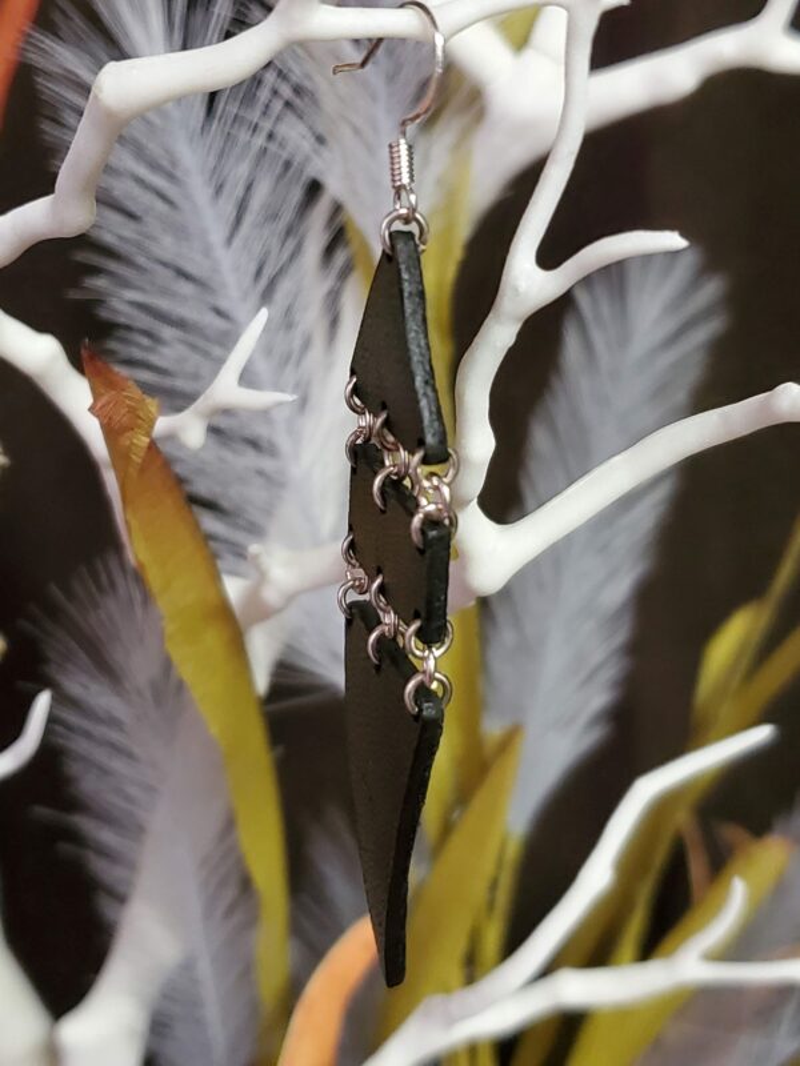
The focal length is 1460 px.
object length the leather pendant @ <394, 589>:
6.4 centimeters
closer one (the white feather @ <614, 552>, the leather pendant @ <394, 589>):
The leather pendant
